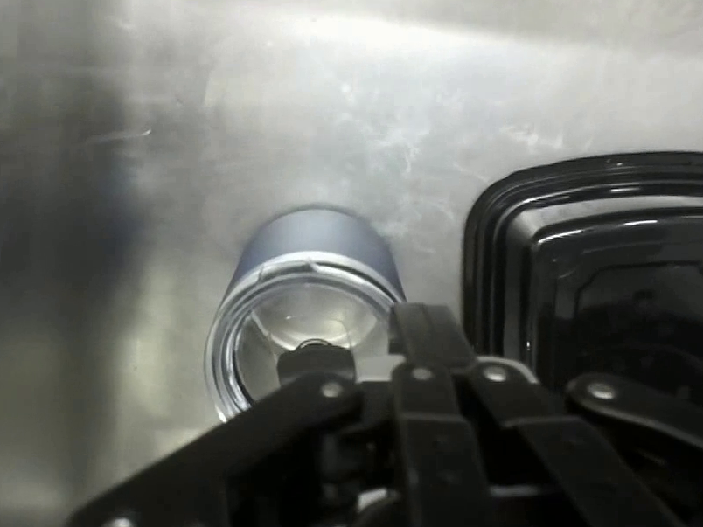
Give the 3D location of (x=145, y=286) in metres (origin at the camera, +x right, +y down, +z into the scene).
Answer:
(-0.119, 0.013, 0.364)

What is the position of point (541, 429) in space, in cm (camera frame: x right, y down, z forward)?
(3.0, 2.6, 10.3)

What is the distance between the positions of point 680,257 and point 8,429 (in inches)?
12.37

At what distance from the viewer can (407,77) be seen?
333mm

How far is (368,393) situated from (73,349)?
0.255 m

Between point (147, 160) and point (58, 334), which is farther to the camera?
point (147, 160)

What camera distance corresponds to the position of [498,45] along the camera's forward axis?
32.8cm

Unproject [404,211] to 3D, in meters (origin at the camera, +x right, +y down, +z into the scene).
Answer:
(0.029, -0.028, 0.354)

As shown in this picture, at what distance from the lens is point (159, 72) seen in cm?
32.7

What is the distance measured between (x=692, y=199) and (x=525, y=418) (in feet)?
0.833

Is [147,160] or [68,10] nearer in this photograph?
[68,10]

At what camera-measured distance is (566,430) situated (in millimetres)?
103

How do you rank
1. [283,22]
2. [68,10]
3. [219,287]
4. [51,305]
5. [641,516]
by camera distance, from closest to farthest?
[641,516] < [68,10] < [51,305] < [283,22] < [219,287]

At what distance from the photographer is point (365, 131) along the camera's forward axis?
0.342 m

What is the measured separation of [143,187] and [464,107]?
177 mm

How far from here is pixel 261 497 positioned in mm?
99

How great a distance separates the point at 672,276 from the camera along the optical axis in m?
0.317

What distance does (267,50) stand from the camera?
0.328 m

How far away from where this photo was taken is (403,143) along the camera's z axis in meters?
0.344

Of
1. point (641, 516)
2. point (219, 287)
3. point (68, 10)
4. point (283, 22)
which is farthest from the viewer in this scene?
point (219, 287)

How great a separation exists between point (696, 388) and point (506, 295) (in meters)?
0.104

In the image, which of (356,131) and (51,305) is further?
(356,131)

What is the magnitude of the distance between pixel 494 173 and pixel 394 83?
7.2 cm
